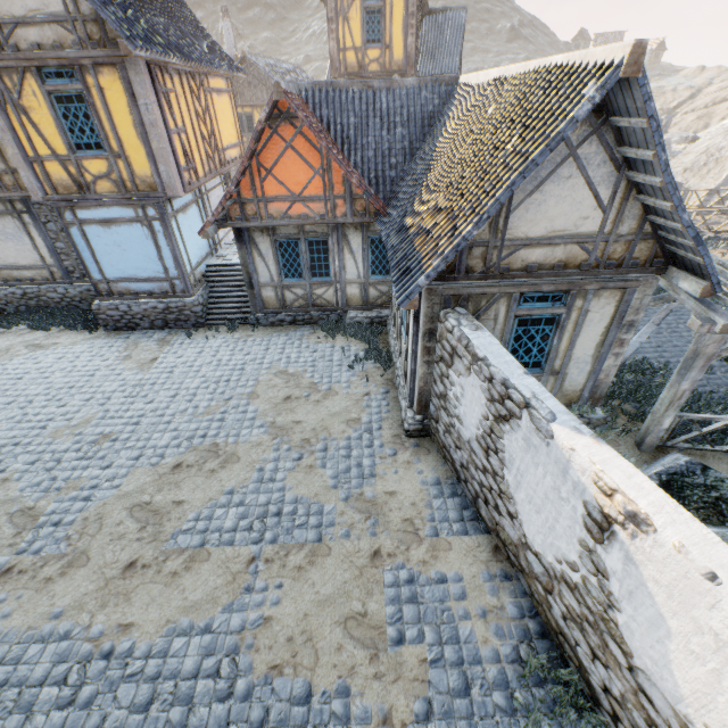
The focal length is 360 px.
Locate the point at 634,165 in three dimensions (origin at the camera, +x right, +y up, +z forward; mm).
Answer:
(3879, 2850, 5227)

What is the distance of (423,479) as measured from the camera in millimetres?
7121

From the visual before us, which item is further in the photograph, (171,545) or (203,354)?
(203,354)

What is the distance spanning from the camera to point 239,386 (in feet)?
31.6

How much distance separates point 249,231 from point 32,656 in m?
9.67

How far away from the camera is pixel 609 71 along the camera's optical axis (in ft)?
13.5

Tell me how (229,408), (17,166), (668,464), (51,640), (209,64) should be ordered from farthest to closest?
(209,64), (17,166), (229,408), (668,464), (51,640)

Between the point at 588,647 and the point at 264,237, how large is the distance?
11.0m

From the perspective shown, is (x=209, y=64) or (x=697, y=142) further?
(x=697, y=142)

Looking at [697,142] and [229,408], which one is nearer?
[229,408]

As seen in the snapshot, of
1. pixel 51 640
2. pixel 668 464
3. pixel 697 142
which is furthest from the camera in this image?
pixel 697 142

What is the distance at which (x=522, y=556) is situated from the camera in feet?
17.7

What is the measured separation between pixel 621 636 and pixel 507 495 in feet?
6.38

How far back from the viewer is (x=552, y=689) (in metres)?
4.45

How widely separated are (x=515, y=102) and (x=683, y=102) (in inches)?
3136

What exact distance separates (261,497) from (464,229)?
19.2 ft

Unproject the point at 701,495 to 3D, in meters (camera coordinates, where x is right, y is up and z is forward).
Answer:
(5.14, -2.00, 5.55)

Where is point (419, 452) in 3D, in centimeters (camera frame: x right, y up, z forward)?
(116, -186, 767)

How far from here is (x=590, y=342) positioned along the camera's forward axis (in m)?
7.00

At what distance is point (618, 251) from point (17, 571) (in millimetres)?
11269

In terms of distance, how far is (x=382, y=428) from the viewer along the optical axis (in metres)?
8.26

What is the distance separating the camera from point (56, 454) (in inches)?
312

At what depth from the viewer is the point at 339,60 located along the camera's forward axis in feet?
58.0
